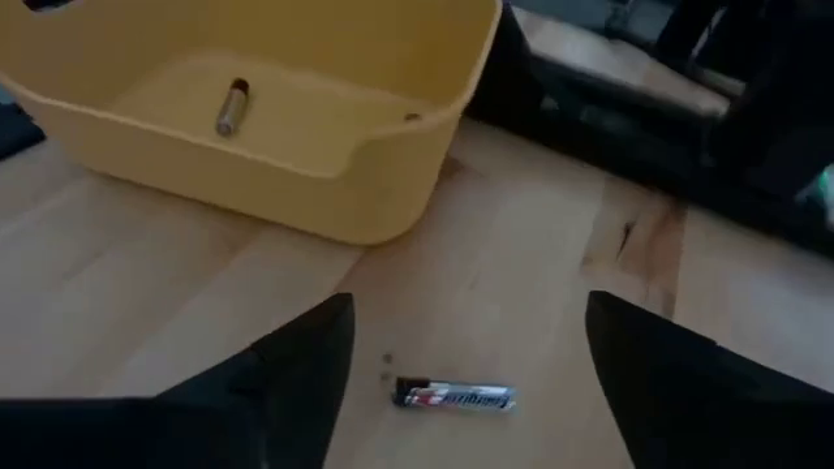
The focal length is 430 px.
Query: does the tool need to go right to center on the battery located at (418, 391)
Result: No.
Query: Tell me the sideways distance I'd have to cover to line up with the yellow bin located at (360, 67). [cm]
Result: left 5
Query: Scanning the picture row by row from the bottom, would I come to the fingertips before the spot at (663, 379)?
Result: No.
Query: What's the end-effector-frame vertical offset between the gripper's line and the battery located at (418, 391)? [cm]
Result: down 5
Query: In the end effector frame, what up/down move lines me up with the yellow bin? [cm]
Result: up 6
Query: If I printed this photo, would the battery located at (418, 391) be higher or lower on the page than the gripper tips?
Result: Lower.
